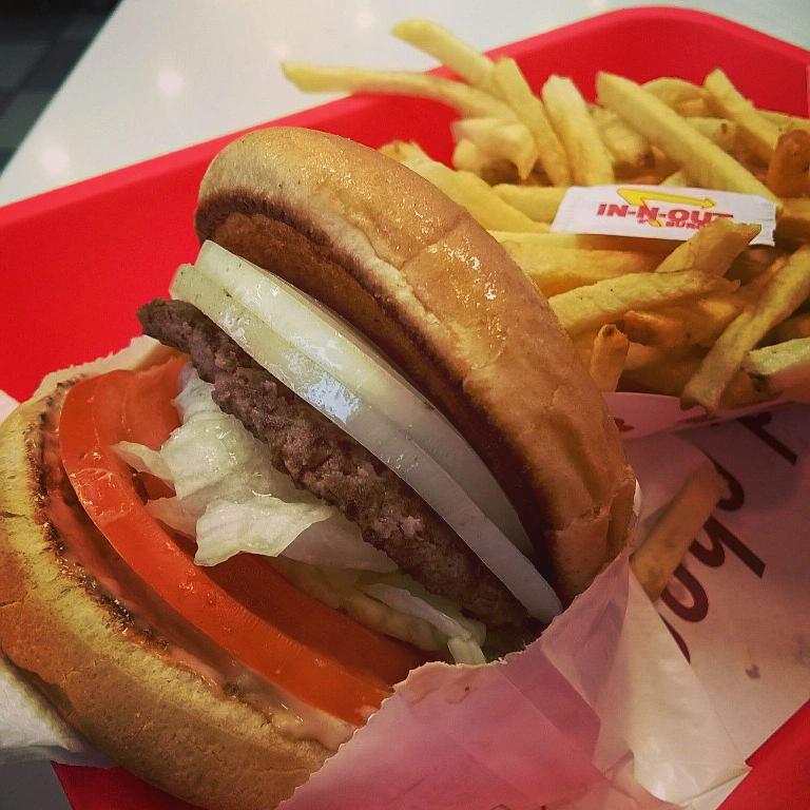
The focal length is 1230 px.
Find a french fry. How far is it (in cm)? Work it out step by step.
Pixel: (398, 85)
Endpoints: (282, 69), (514, 113)
Apparent size = √((514 - 282)² + (113 - 69)²) = 236 px
Actual size ≈ 6.8 cm
Depth = focal length · actual size / apparent size = 1230 · 6.8 / 236 = 35.4 cm
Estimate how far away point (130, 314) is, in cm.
34.5
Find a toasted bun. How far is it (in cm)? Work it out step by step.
Pixel: (437, 324)
Endpoints: (253, 134), (627, 526)
Apparent size = √((627 - 253)² + (526 - 134)²) = 542 px
Actual size ≈ 9.7 cm
Depth = focal length · actual size / apparent size = 1230 · 9.7 / 542 = 22.0 cm
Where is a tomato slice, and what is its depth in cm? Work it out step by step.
Pixel: (230, 585)
Endpoints: (62, 411), (366, 712)
Apparent size = √((366 - 62)² + (712 - 411)²) = 428 px
Actual size ≈ 7.9 cm
Depth = focal length · actual size / apparent size = 1230 · 7.9 / 428 = 22.7 cm
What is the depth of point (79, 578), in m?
0.223
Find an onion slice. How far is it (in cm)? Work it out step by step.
Pixel: (364, 407)
Endpoints: (203, 252), (560, 606)
Apparent size = √((560 - 203)² + (606 - 252)²) = 503 px
Actual size ≈ 9.1 cm
Depth = focal length · actual size / apparent size = 1230 · 9.1 / 503 = 22.3 cm
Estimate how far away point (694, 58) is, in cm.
42.5
